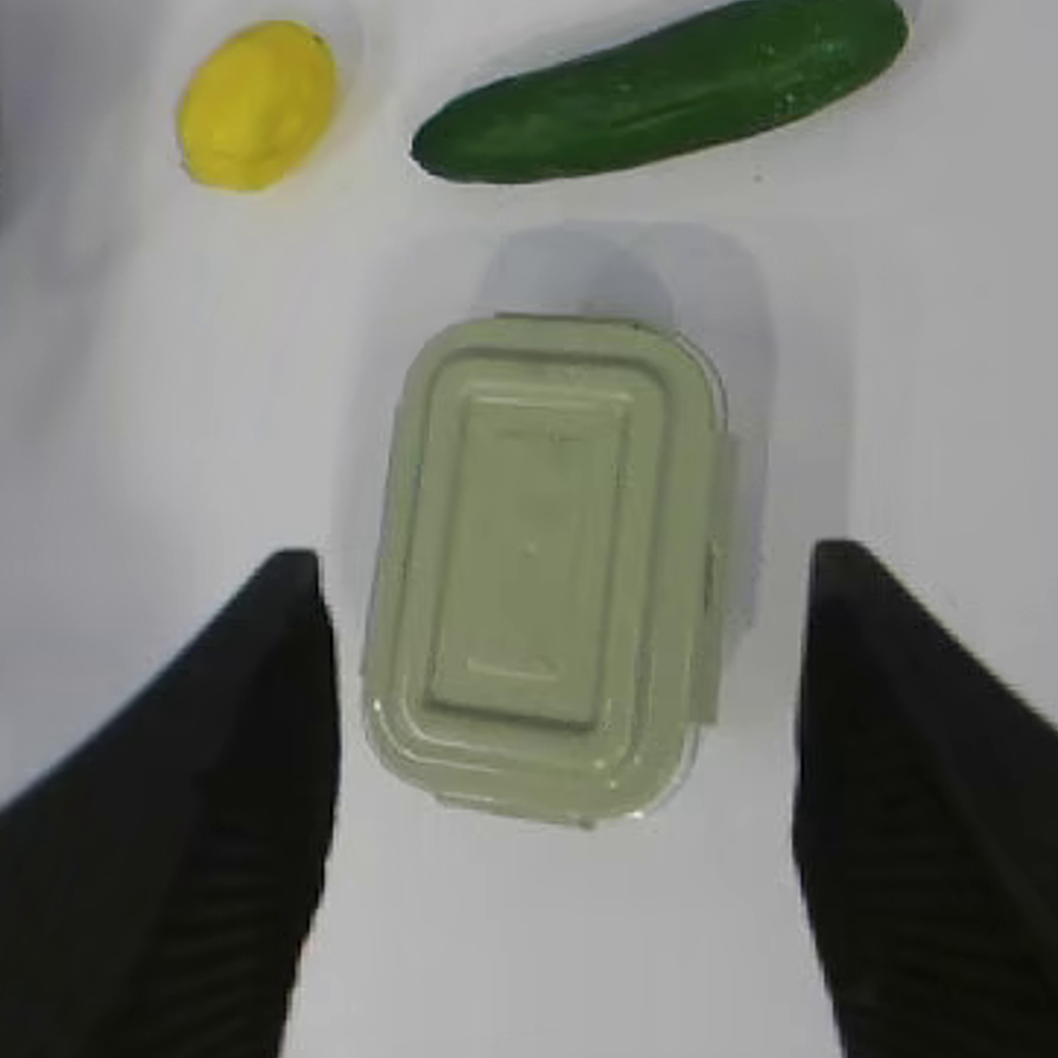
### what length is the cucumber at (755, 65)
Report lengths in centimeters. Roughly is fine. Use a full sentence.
Measured along its longest side, the cucumber at (755, 65) is about 17 cm.

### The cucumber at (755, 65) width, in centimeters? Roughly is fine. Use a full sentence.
Width-wise, the cucumber at (755, 65) comes in at 4 cm.

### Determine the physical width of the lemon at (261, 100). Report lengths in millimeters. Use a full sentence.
A grasp on the lemon at (261, 100) requires a jaw opening of about 69 mm.

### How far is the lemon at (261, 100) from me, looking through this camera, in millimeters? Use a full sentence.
The lemon at (261, 100) lies at roughly 528 mm from the camera.

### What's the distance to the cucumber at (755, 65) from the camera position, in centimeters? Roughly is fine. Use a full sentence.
From where the picture was taken, the cucumber at (755, 65) is about 48 cm away.

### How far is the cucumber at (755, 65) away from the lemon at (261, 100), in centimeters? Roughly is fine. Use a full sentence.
In the real scene, the cucumber at (755, 65) and the lemon at (261, 100) are separated by 18 cm, point to point.

